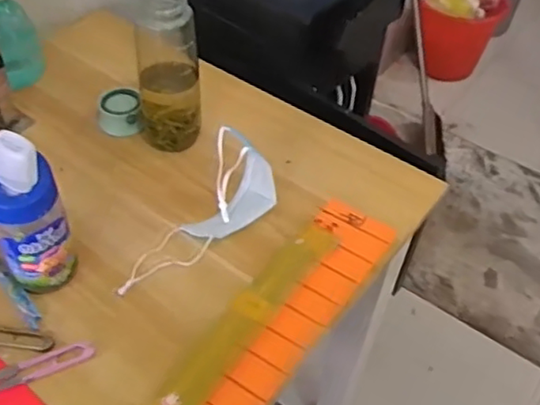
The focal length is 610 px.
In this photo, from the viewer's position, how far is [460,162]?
1.86 m

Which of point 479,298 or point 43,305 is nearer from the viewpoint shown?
point 43,305

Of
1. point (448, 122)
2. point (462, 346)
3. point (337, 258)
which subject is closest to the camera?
point (337, 258)

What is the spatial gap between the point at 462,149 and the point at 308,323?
145.9 centimetres

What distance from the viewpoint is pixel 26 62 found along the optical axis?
0.82 m

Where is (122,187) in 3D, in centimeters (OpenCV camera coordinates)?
(-16.7, -1.7, 68.0)

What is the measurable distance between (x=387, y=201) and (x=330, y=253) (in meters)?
0.16

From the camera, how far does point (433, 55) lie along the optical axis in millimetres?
2079

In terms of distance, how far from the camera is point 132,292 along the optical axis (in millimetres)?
616

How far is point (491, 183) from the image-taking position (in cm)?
179.7

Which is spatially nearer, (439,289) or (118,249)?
(118,249)

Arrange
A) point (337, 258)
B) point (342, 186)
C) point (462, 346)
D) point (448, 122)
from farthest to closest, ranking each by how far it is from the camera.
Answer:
point (448, 122), point (462, 346), point (342, 186), point (337, 258)

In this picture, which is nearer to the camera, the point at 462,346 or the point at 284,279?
the point at 284,279

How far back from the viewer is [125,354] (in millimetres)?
565

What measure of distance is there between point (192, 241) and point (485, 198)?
1299mm

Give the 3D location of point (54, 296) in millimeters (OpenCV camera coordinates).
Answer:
(-221, 96, 612)

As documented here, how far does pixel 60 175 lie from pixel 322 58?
469 millimetres

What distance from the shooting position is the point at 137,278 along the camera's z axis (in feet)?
2.06

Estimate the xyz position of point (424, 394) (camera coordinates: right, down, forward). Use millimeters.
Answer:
(334, 417, 1346)

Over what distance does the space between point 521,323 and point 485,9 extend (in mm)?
1103

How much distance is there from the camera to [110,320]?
0.60 meters

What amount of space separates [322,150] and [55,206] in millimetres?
351

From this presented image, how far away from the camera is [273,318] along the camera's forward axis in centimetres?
58.1
